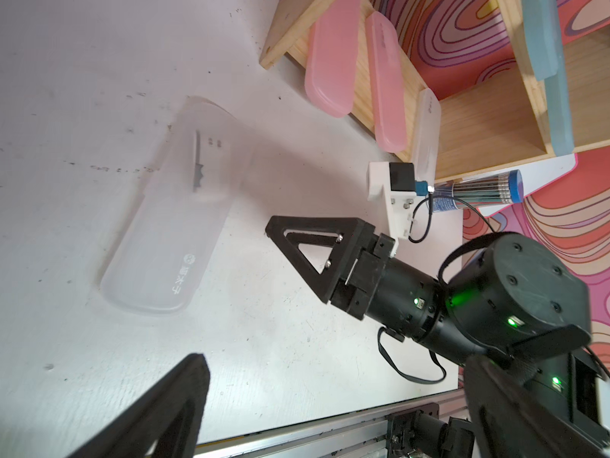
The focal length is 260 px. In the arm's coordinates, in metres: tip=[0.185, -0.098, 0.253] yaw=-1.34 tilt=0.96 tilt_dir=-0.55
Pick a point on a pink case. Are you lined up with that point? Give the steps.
Pink case: at (334, 31)
Spot straight below the gripper: (178, 305)
Offset right in the image ≈ 0.136 m
Offset up in the image ≈ 0.331 m
Image right, in the arm's axes = (cos(yaw), sin(yaw)) = (cos(-1.34), sin(-1.34)) = (0.229, -0.973)
Image up, in the arm's axes = (-sin(yaw), cos(yaw)) = (0.973, 0.229)
Move = offset right × image right + offset up × image up = 0.136 × (0.229, -0.973) + 0.331 × (0.973, 0.229) = (0.353, -0.057) m
New position = tip + move = (0.185, -0.098) + (0.353, -0.057) = (0.538, -0.155) m
Distance to move = √(0.353² + (-0.057)²) = 0.358 m
Lined up (within 0.02 m)? 0.358 ≥ 0.02, so no
